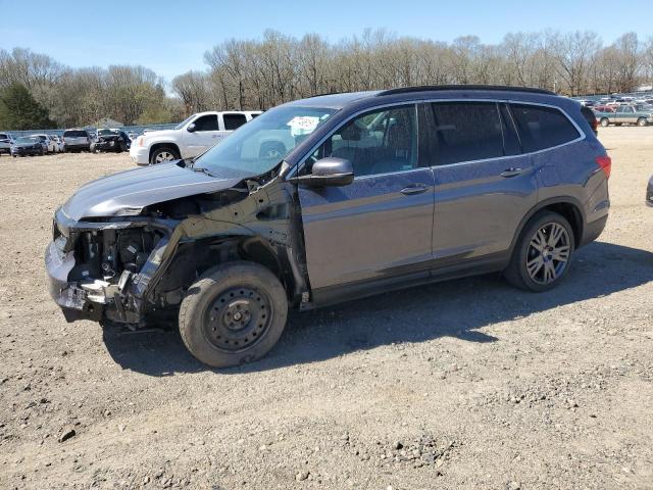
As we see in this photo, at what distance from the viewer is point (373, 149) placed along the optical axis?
14.1ft

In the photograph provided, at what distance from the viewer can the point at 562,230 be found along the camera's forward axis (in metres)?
5.21

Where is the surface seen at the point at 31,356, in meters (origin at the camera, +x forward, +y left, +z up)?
(4.18, 2.24, -0.85)

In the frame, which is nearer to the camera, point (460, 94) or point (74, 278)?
point (74, 278)

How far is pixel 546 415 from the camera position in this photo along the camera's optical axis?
3.26 m

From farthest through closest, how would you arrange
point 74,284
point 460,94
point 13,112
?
point 13,112
point 460,94
point 74,284

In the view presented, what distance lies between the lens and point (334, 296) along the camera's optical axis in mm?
4203

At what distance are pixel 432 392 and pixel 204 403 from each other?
4.78 feet

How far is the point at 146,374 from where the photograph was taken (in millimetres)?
3898

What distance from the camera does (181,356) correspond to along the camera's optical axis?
4.12 metres

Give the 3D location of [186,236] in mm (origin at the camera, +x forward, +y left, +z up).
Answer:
(3715, 947, 59)

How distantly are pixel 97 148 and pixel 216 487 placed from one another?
36377mm

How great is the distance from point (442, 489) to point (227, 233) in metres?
2.11

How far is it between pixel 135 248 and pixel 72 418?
3.77ft

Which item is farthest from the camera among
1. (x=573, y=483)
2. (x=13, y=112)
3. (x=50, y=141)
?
(x=13, y=112)

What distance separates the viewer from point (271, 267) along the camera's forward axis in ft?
13.6

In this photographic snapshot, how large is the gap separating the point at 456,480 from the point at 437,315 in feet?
7.08

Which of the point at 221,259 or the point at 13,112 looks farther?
the point at 13,112

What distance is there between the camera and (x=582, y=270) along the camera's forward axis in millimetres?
5949

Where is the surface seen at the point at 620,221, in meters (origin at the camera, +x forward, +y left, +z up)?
(8.19, -4.38, 0.36)

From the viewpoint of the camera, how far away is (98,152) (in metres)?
36.2

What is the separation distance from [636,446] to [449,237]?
208 cm

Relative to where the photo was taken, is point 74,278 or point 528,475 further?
point 74,278
